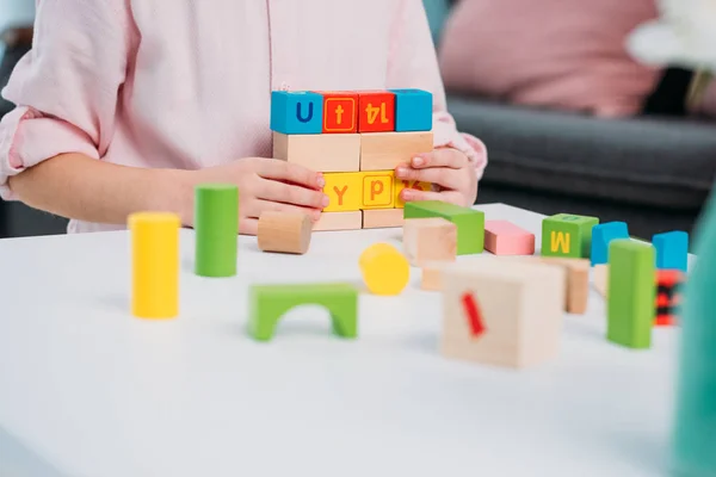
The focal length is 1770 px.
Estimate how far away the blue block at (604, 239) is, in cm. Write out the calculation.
Endpoints: (605, 222), (605, 263)
Actual size: about 2.6 cm
Size in the image = 263 - 222 = 41 px
Depth = focal length * actual size / size in the image = 1770 * 2.6 / 41 = 112.2 cm
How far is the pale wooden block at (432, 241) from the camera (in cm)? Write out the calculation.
Endpoints: (402, 241), (456, 241)
Actual size: about 3.4 cm
Size in the image = 456 - 402 = 54 px
Depth = focal length * actual size / size in the image = 1770 * 3.4 / 54 = 111.4 cm
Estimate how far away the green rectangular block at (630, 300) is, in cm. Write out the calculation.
Endpoints: (632, 239), (629, 347)
Actual size: about 5.8 cm
Size in the image = sqrt((632 - 629)^2 + (347 - 239)^2) = 108 px
Depth = focal length * actual size / size in the image = 1770 * 5.8 / 108 = 95.1 cm
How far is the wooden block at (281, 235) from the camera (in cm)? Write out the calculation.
Endpoints: (257, 232), (311, 232)
Actual size: about 3.6 cm
Size in the image = 311 - 257 = 54 px
Depth = focal length * actual size / size in the image = 1770 * 3.6 / 54 = 118.0 cm
